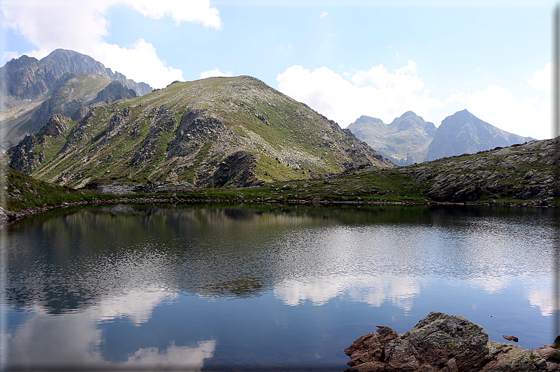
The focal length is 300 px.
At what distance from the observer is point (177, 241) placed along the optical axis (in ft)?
214

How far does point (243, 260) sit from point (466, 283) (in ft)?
109

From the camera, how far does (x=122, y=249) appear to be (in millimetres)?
56969

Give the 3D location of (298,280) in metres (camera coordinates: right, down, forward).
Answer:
(2.51, 13.13, 41.09)

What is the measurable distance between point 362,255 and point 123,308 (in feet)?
132

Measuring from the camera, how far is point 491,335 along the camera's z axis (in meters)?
27.0

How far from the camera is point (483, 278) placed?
144 feet

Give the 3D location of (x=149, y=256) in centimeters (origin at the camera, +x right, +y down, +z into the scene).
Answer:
(-2297, 1247, 5212)

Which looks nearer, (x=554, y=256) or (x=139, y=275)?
(x=139, y=275)

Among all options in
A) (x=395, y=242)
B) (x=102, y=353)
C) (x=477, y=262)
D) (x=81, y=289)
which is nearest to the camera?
(x=102, y=353)

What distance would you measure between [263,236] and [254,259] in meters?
21.9

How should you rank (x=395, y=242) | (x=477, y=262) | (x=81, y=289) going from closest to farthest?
(x=81, y=289)
(x=477, y=262)
(x=395, y=242)

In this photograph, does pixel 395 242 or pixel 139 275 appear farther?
pixel 395 242

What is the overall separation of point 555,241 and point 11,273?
105 metres

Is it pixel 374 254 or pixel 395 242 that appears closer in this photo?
pixel 374 254

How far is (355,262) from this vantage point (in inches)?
2002

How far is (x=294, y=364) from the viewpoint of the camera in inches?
860

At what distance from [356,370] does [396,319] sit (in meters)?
10.5

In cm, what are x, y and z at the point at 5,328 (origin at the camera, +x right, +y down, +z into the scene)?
(-2490, 1293, 2684)

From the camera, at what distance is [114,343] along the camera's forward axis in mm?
24562

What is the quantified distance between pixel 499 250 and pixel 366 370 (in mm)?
55287

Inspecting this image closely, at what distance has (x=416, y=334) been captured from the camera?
22.9m

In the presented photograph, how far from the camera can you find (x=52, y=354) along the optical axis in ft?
75.5
